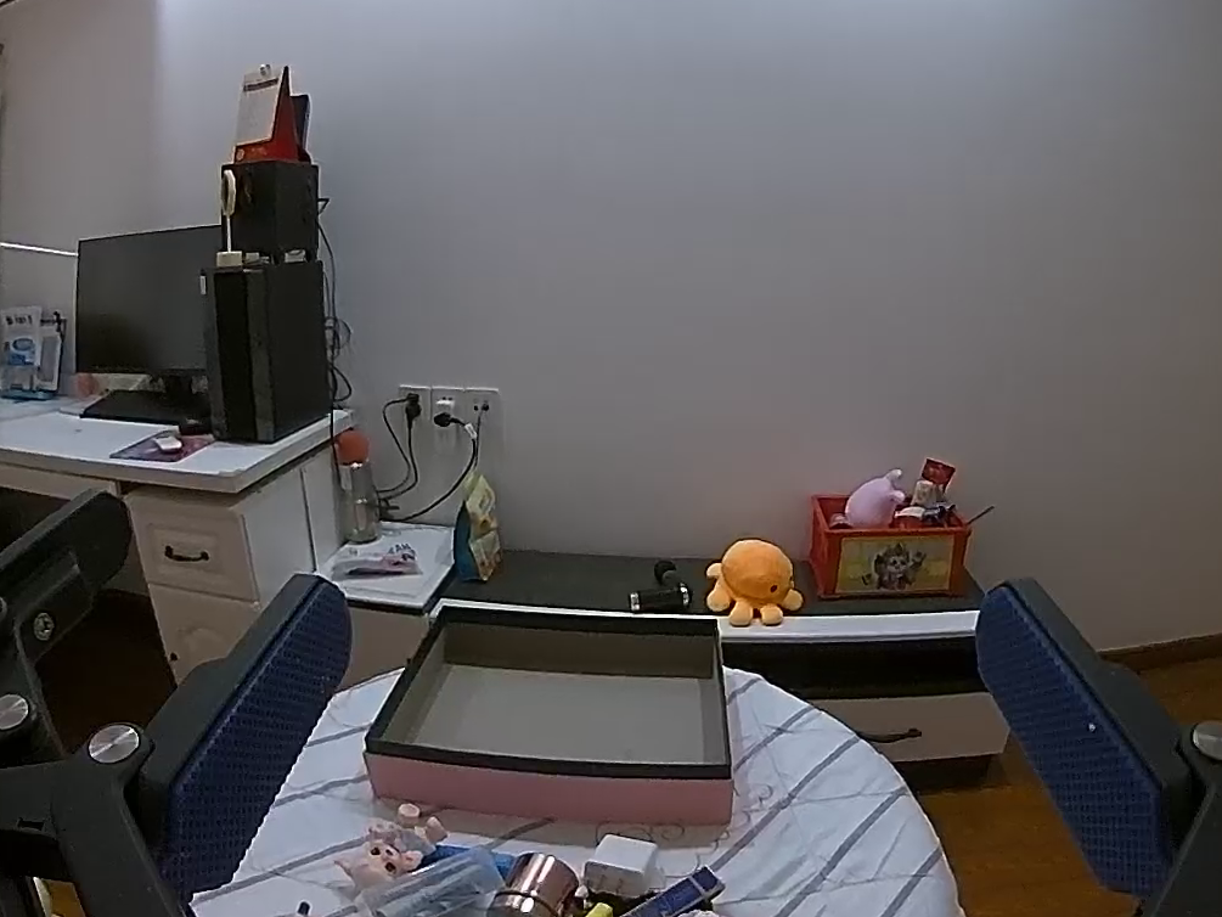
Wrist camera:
How wide should I open the fingers to get around the orange plush?
A) 15.7cm
B) 30.7cm
C) 8.1cm
-> A)
Distance of the pink-sided box from the lens?
A) 210.0cm
B) 387.5cm
C) 113.8cm
D) 61.7cm
-> D)
